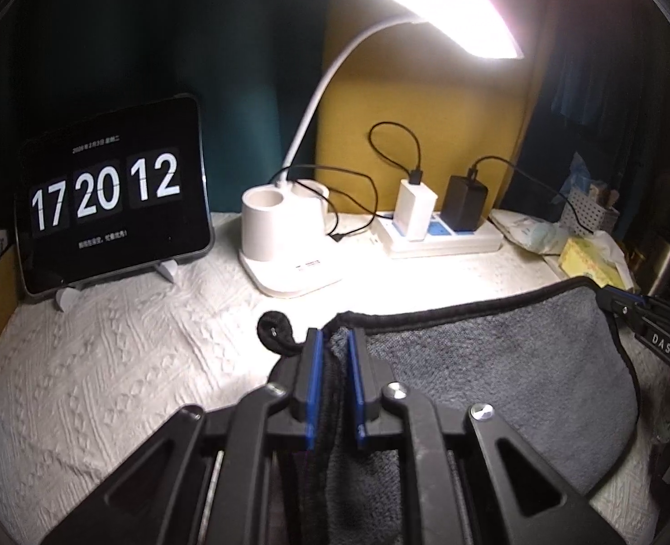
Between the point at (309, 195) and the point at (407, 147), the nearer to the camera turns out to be the point at (309, 195).
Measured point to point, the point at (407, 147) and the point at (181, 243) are 11.3 inches apart.
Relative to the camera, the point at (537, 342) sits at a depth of 5.2 inches.
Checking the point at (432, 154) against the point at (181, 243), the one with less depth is the point at (181, 243).
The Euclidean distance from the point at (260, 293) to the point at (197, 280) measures 2.7 inches.
